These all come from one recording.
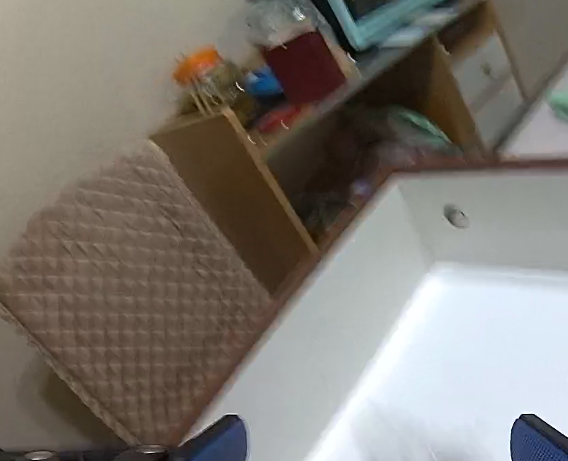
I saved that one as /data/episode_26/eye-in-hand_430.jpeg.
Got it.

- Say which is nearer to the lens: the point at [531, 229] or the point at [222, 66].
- The point at [531, 229]
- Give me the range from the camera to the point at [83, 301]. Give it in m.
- ~0.848 m
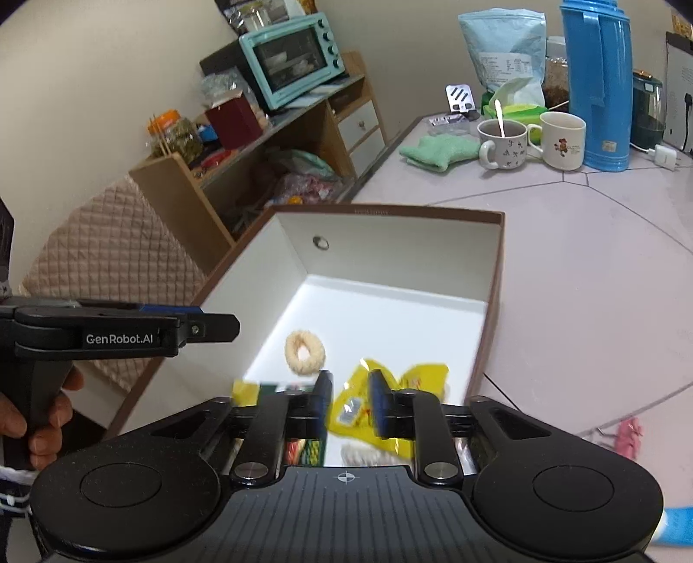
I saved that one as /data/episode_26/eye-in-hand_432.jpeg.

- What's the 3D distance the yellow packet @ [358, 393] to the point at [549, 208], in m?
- ~0.357 m
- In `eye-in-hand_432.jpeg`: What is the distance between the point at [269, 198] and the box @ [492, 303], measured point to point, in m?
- ~1.031 m
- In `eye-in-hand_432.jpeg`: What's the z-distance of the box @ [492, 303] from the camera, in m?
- ~0.184 m
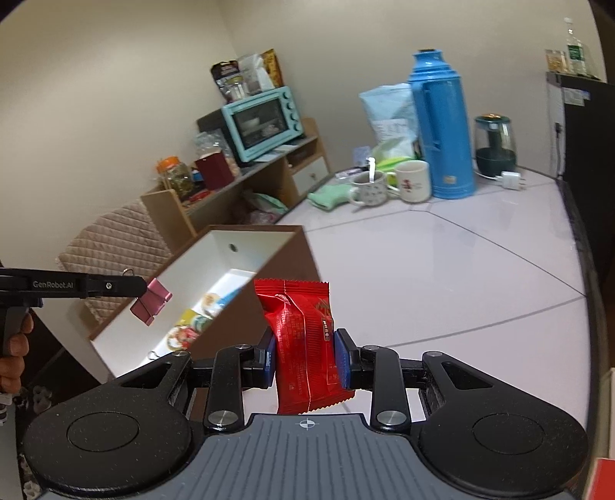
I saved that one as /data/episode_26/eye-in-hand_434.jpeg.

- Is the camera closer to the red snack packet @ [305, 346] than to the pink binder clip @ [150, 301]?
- Yes
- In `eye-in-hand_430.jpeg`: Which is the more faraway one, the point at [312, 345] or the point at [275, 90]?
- The point at [275, 90]
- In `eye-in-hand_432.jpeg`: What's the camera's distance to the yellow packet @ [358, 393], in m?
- ~0.290 m
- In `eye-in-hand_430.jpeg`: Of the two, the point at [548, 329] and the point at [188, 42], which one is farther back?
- The point at [188, 42]
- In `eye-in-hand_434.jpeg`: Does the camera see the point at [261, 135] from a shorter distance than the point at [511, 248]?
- No
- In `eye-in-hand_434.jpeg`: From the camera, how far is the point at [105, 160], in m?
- ~0.953 m
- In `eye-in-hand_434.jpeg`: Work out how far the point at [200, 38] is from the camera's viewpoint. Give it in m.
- ~1.142 m
